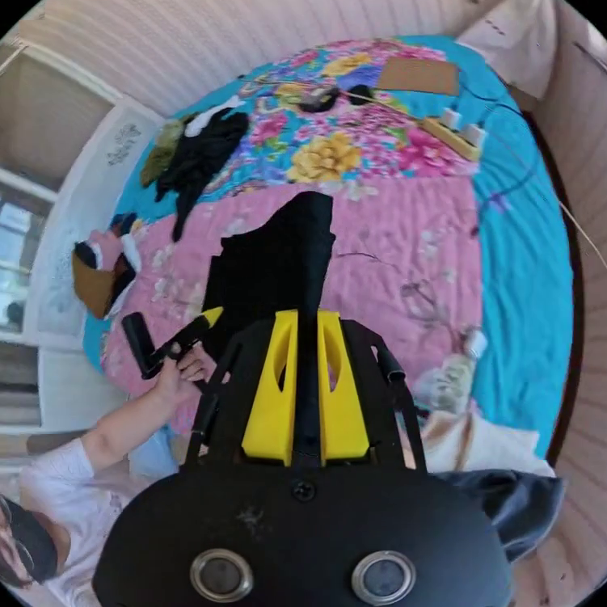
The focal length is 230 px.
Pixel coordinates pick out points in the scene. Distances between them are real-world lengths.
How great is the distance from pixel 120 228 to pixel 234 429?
4.528 feet

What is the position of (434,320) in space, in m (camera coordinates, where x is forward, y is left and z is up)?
(0.426, -0.275, -0.033)

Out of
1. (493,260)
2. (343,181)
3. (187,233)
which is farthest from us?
(187,233)

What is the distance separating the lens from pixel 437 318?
0.424 meters

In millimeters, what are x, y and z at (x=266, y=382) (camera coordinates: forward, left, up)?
(78, 13, -28)

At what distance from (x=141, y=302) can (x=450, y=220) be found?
105.8 centimetres

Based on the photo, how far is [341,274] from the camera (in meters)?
0.536

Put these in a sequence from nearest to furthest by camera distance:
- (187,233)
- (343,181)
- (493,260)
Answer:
1. (493,260)
2. (343,181)
3. (187,233)

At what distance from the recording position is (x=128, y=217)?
96.3cm

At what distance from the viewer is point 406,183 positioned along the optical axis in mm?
524

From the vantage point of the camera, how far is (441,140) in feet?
1.629

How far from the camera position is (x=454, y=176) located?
0.473m

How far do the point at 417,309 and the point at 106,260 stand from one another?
1013 millimetres

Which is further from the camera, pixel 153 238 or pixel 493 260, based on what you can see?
pixel 153 238

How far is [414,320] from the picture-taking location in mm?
442

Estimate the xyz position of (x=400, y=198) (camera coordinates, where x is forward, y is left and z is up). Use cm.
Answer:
(52.1, -25.0, 27.4)

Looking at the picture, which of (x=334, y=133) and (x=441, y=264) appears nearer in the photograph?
(x=441, y=264)

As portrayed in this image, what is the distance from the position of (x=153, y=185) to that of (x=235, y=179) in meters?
0.604

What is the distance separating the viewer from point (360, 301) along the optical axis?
0.504 meters

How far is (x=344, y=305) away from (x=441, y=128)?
23.58 inches

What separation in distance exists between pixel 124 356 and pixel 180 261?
0.464 metres

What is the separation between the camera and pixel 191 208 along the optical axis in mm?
786

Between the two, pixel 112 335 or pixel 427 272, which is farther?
pixel 112 335
